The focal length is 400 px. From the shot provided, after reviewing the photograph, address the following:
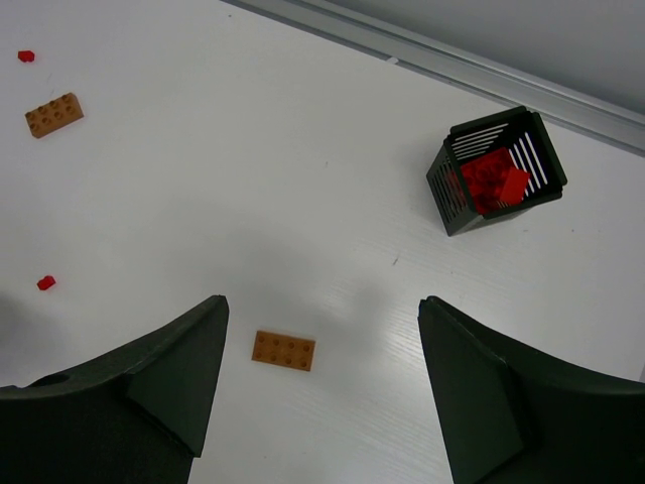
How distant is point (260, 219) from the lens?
17.64 inches

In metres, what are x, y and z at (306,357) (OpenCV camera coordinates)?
(-0.024, 0.116, 0.418)

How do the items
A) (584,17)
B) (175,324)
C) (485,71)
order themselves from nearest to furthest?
(175,324)
(584,17)
(485,71)

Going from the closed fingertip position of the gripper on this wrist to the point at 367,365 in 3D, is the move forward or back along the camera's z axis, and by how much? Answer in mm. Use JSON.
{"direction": "forward", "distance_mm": 268}

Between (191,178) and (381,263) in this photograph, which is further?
(191,178)

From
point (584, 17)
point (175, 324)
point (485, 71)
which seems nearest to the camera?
point (175, 324)

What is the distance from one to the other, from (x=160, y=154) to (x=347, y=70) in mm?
243

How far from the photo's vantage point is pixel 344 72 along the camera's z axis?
469 millimetres

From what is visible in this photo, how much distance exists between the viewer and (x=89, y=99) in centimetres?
48.5

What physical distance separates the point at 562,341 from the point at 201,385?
407 mm

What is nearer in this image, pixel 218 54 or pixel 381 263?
pixel 381 263

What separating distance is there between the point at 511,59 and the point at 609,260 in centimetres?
26.0

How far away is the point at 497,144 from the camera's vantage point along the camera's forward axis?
396mm

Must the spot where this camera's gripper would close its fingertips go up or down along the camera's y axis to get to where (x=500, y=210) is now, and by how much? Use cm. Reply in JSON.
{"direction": "up", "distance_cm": 5.2}

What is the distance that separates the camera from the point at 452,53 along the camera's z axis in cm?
48.0

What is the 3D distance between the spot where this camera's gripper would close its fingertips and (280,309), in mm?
290

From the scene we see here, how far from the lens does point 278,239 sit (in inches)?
17.45

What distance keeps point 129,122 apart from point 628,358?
61.3 cm

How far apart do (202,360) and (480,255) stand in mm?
368

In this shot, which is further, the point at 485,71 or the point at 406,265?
the point at 485,71

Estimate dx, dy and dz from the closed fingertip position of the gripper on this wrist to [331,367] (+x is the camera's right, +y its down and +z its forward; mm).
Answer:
(4, 106, 270)

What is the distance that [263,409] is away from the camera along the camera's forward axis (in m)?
0.416

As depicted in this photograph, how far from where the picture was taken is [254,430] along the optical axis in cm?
41.4

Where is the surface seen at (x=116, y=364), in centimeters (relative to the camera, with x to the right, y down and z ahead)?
(-4.6, 2.5, 8.4)

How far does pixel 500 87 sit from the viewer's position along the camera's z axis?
0.472 meters

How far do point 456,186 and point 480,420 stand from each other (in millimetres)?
290

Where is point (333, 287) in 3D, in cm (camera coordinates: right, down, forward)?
(0.3, 4.4, 43.1)
